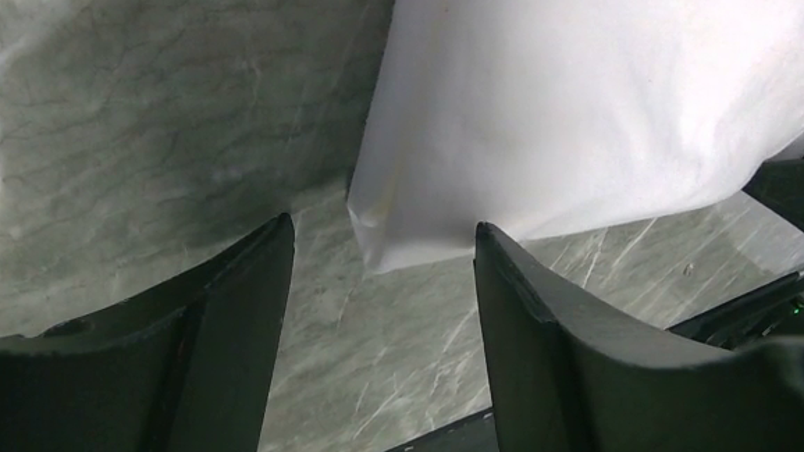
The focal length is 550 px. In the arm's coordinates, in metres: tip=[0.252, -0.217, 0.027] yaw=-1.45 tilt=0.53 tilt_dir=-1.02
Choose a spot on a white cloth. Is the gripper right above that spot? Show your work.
White cloth: pixel (621, 28)
Where the gripper would land: (382, 232)
Offset right in the image ≈ 0.068 m
Offset up in the image ≈ 0.047 m
Image right, in the arm's axes = (cos(yaw), sin(yaw)) = (cos(-1.45), sin(-1.45)) = (0.121, -0.993)
Image up, in the arm's axes = (-sin(yaw), cos(yaw)) = (0.993, 0.121)
Move = offset right * image right + offset up * image up = 0.068 * (0.121, -0.993) + 0.047 * (0.993, 0.121) = (0.055, -0.062) m
Goal = tip + move = (0.252, -0.217) + (0.055, -0.062) = (0.307, -0.279) m
Length of the move = sqrt(0.055^2 + (-0.062)^2) = 0.083 m
Lined up (within 0.02 m)? 0.083 >= 0.02, so no
